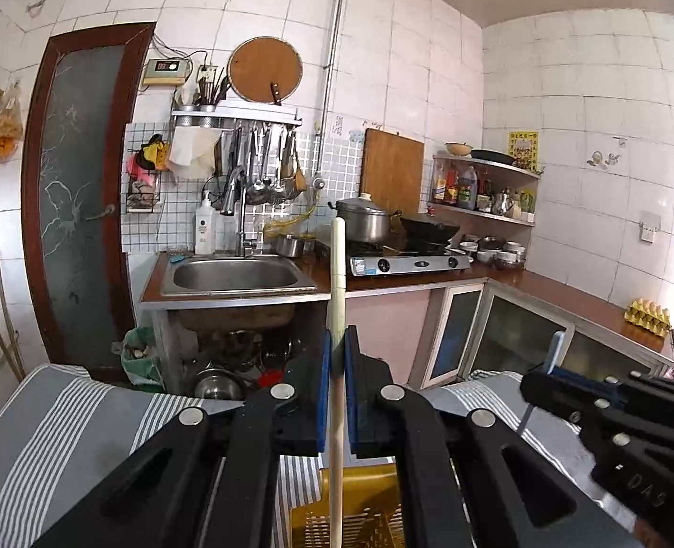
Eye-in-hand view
Could you check if point (395,229) is closer to the camera than 300 cm?
Answer: yes
please estimate depth for point (211,316)
In centimetres, please.
Answer: 88.5
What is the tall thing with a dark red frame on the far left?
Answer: A door
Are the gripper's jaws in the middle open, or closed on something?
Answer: Closed on a thin stick
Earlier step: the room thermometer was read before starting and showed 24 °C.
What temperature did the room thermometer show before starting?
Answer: The room thermometer showed 24 °C.
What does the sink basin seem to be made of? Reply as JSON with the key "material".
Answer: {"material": "metal"}
Which sits closer to the camera, point (249,310) or point (506,42), in this frame?
Answer: point (249,310)
